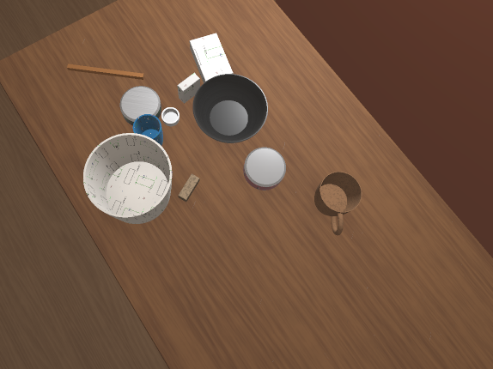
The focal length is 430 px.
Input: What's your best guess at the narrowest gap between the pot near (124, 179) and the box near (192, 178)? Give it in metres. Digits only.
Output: 0.015
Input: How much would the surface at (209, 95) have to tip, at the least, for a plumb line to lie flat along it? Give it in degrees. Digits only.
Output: 38
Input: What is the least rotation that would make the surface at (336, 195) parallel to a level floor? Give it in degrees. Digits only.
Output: 0
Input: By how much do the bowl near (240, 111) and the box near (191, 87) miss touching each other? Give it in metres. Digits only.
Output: 0.012
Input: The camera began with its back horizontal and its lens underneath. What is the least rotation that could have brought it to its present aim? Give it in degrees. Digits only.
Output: 16
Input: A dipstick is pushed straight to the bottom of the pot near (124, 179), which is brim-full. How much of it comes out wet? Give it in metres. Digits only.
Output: 0.122
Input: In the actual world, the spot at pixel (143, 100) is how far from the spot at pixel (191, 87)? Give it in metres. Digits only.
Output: 0.107
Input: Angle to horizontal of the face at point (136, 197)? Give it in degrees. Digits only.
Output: 0
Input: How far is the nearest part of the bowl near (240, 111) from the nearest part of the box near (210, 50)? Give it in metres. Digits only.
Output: 0.015
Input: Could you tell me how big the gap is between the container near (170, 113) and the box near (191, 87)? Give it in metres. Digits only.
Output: 0.026
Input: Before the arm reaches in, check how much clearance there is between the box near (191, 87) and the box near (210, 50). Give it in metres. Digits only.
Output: 0.015
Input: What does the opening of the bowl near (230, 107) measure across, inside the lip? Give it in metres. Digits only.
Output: 0.152
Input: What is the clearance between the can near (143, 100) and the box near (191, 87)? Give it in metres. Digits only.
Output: 0.042
